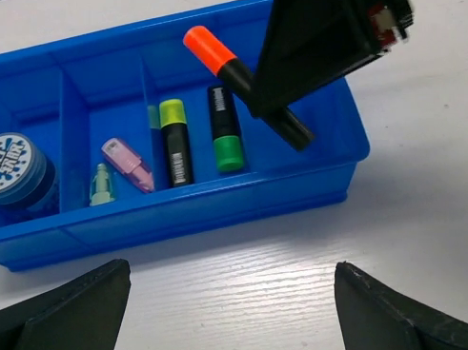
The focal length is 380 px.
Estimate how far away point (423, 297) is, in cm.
31.8
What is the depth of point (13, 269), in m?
0.36
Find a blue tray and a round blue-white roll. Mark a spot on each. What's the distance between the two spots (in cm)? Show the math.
Blue tray: at (77, 92), depth ≈ 40.0 cm
Round blue-white roll: at (12, 175), depth ≈ 31.5 cm
Difference in the image plane ≈ 10.3 cm
Depth difference = 40.0 − 31.5 = 8.5 cm
Total distance = √(difference in the image plane² + depth difference²) = √(10.3² + 8.5²) = 13.4 cm
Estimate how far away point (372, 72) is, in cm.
41.1
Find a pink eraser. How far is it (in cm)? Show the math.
Pixel: (118, 152)
Edge pixels: (122, 174), (139, 156)
Size in the image = √((139 − 122)² + (174 − 156)²) = 25 px
Physical size ≈ 2.5 cm
Distance from the camera = focal length × physical size / size in the image = 380 × 2.5 / 25 = 38.0 cm
